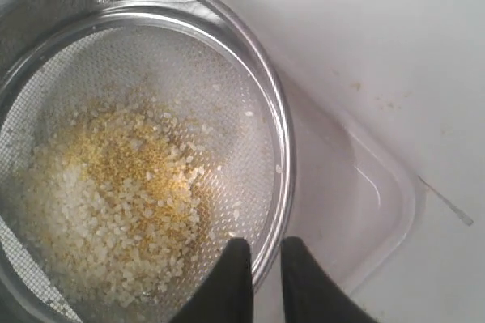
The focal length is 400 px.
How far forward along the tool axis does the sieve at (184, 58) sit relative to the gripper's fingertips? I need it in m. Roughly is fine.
0.14
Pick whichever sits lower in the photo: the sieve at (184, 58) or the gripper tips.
the gripper tips
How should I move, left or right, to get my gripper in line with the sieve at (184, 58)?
left
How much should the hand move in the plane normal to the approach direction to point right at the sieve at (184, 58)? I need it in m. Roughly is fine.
left 0.04, up 0.06
